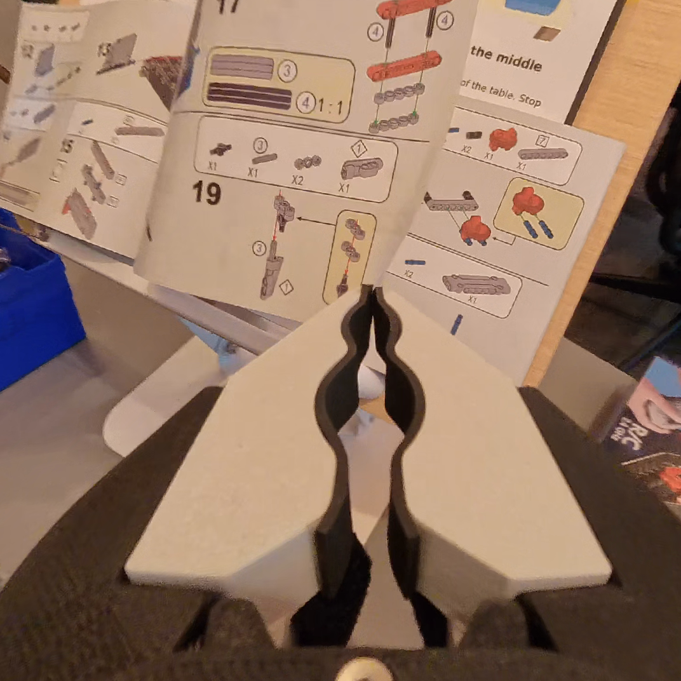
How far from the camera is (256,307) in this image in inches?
7.29

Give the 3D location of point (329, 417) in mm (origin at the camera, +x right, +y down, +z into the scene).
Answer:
(-2, 15, 99)

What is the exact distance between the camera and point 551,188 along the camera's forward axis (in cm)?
20.4

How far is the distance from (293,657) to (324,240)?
0.140 meters

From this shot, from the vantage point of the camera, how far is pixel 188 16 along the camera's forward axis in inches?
10.00

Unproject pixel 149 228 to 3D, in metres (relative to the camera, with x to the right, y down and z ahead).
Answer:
(-0.074, -0.045, 0.208)

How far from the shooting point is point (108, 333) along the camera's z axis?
1.592ft

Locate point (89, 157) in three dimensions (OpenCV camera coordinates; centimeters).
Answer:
(-12.3, -9.2, 26.2)

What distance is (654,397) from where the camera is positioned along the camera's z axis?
359mm

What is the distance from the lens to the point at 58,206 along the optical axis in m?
0.265

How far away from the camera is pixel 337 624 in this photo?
12.47 inches

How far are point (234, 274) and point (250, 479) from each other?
0.404 feet

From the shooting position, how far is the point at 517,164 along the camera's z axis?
0.687 feet

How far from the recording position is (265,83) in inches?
7.25
